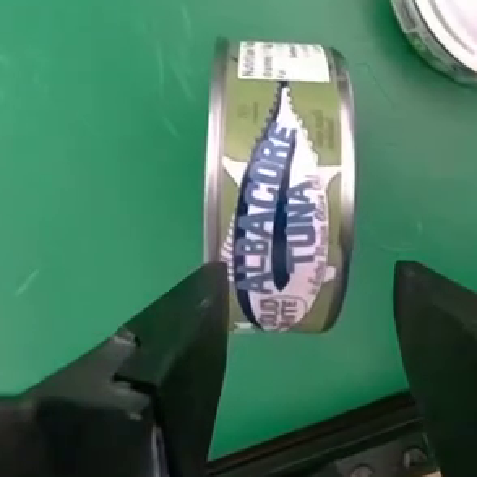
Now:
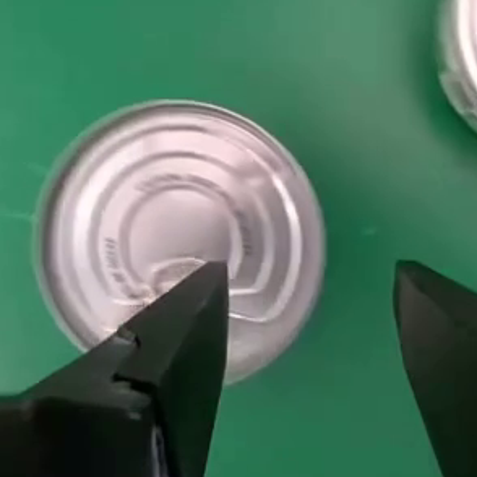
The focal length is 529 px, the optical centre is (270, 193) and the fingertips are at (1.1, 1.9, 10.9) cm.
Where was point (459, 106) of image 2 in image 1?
[405, 25]
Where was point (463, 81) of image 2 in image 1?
[410, 5]
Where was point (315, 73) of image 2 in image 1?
out of view
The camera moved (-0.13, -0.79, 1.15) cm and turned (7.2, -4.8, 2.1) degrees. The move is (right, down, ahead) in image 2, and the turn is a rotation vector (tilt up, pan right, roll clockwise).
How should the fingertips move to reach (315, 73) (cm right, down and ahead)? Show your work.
Same point in image 1: out of view, so can't triangulate
Estimated depth ≈ 18.4 cm
Right of the camera = (x − centre x) × depth ÷ focal length = (315 − 270) × 18.4 ÷ 529 = 1.6 cm
Down from the camera = (y − centre y) × depth ÷ focal length = (73 − 193) × 18.4 ÷ 529 = -4.2 cm
Offset = (right, down, depth) − fingertips = (1.6, -4.2, 18.4) − (1.1, 1.9, 10.9) = (0.5, -6.1, 7.5) cm
Between the fingers? no
